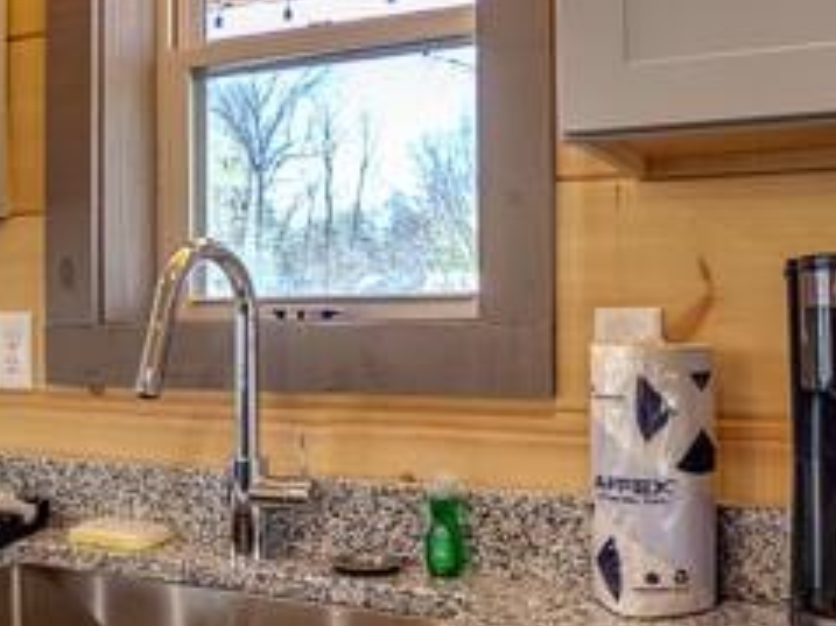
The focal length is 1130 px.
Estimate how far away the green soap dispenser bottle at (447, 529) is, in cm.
135.4
